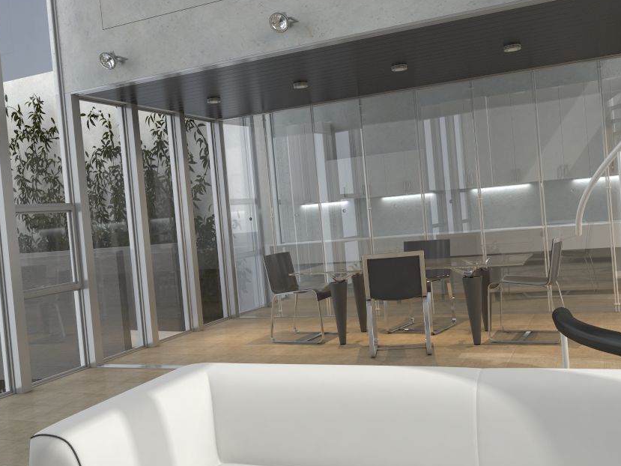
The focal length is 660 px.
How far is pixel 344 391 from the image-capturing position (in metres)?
2.45

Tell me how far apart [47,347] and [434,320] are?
4099 millimetres

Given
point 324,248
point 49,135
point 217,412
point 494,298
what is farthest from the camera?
point 324,248

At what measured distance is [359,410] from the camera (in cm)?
240

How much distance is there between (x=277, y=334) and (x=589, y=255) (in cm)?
350

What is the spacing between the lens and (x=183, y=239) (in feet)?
26.8

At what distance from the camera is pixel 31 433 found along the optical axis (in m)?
4.48

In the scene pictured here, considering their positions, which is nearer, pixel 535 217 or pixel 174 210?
pixel 535 217

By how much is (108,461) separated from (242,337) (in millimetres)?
5389

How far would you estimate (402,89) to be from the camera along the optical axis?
7893 millimetres

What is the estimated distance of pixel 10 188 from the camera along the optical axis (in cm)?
568

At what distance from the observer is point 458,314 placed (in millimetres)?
7793

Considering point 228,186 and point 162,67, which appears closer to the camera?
point 162,67

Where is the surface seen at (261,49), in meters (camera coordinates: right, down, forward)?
(-0.41, -1.54, 5.56)

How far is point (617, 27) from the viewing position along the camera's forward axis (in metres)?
5.77

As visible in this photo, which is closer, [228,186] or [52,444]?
[52,444]

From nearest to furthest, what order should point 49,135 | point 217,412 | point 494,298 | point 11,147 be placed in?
1. point 217,412
2. point 11,147
3. point 49,135
4. point 494,298

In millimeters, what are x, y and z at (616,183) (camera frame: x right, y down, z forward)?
(3225, -517, 7042)

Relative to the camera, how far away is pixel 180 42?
5.88m

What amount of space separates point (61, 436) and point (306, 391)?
34.7 inches

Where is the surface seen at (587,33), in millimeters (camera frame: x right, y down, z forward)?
(2445, -1761, 5891)

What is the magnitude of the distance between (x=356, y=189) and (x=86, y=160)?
3217 mm

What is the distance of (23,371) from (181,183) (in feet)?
10.4
